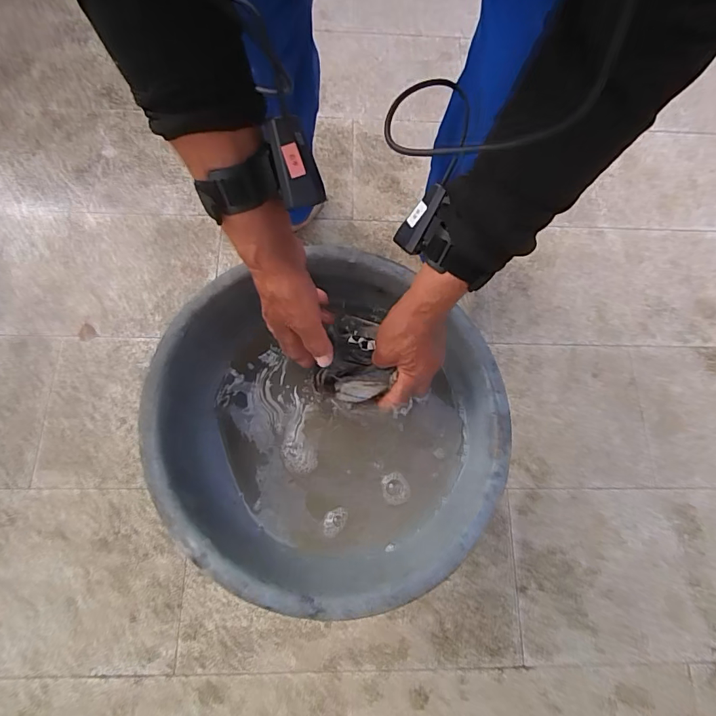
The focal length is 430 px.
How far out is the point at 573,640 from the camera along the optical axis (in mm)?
770

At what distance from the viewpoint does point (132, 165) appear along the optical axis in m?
1.005

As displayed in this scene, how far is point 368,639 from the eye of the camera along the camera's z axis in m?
0.746

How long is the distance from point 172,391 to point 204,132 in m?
0.244

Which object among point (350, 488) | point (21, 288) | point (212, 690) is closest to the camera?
point (350, 488)

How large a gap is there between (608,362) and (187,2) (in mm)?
939

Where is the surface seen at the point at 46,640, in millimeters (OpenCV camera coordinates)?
(-511, 463, 711)

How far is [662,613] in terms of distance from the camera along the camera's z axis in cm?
79.1

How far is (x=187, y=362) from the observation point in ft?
1.506

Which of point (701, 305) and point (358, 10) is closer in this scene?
point (701, 305)

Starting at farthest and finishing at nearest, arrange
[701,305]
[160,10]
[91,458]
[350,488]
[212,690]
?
[701,305]
[91,458]
[212,690]
[350,488]
[160,10]

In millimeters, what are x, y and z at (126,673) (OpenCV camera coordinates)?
(-378, 516, 711)

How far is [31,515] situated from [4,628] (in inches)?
6.84

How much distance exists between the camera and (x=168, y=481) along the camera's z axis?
398 millimetres

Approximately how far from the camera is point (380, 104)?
1103 millimetres

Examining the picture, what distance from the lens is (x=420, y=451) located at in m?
0.512

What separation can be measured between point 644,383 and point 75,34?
1.609m

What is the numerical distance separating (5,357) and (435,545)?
89.0cm

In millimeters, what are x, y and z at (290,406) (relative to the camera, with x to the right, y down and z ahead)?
(-81, 59, 524)

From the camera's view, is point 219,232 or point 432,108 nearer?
point 219,232

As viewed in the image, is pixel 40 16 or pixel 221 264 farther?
pixel 40 16

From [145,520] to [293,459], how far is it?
452 mm

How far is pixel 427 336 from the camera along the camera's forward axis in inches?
17.41
